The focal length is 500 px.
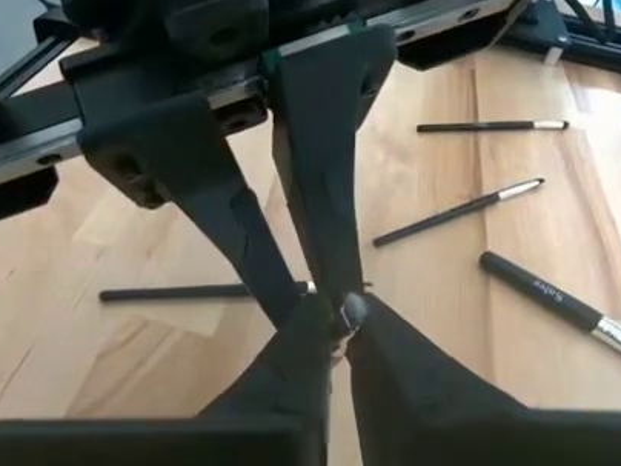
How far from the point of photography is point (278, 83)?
0.377 feet

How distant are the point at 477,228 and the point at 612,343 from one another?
9.8cm

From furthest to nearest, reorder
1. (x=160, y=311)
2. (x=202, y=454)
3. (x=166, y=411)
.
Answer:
(x=160, y=311) → (x=166, y=411) → (x=202, y=454)

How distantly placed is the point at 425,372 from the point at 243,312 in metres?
0.189

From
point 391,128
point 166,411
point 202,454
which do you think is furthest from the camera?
point 391,128

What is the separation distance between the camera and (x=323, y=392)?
0.065 metres

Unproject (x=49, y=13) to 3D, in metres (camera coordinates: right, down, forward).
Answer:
(-0.219, -0.184, 0.407)

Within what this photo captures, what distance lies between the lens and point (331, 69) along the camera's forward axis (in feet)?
0.381

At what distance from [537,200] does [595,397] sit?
5.72 inches

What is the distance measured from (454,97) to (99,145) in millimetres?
378

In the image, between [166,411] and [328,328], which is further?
[166,411]

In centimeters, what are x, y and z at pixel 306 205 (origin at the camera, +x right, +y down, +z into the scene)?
(-0.1, -0.7, 12.1)

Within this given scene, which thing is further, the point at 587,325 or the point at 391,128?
the point at 391,128

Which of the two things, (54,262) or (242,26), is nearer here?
(242,26)

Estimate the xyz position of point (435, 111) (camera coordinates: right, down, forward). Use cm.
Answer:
(10.1, -9.9, 41.2)

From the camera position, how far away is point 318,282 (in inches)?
4.96

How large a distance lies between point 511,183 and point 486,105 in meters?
0.101

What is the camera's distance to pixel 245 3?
10.8 centimetres

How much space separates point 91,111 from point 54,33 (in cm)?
36.2

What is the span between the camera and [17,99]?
121 millimetres

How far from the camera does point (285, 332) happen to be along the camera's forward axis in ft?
0.276

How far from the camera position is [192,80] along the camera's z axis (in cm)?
12.2

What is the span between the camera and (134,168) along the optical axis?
0.116 metres
